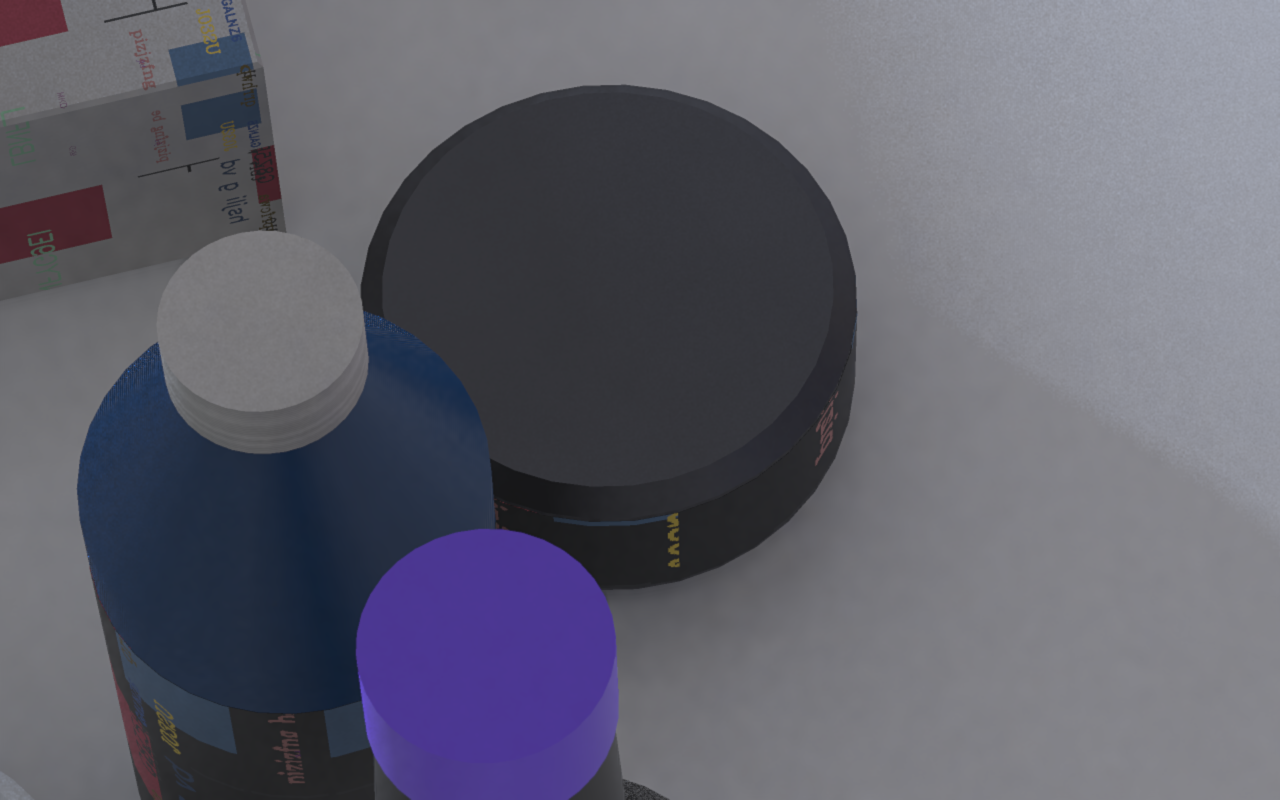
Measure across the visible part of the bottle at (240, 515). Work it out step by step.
True size ≈ 6.3 cm
Edges: (79, 515), (494, 515)
Size in the image = 494 − 79 = 415 px
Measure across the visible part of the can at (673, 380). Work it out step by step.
True size ≈ 8.8 cm
Edges: (504, 105), (769, 536)
Size in the image = √((769 − 504)² + (536 − 105)²) = 506 px
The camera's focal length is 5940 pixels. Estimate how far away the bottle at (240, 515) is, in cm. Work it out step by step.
Distance from the camera = focal length × true size / size in the image = 5940 × 6.3 / 415 = 90.2 cm
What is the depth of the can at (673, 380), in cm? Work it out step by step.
Distance from the camera = focal length × true size / size in the image = 5940 × 8.8 / 506 = 103.3 cm
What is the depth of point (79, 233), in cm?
103.8
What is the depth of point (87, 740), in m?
1.011
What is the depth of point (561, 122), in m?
1.027
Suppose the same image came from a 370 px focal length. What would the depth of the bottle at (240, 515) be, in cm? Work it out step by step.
Distance from the camera = focal length × true size / size in the image = 370 × 6.3 / 415 = 5.6 cm
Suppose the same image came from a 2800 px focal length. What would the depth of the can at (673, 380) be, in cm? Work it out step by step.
Distance from the camera = focal length × true size / size in the image = 2800 × 8.8 / 506 = 48.7 cm
